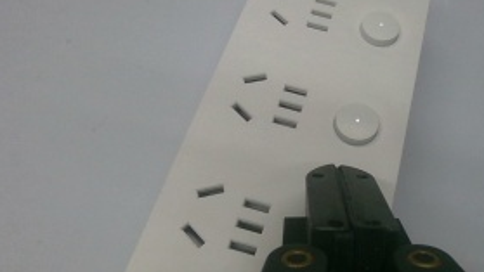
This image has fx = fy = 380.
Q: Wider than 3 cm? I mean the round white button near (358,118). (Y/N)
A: N
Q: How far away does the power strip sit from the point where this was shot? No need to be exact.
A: The depth is 12 cm.
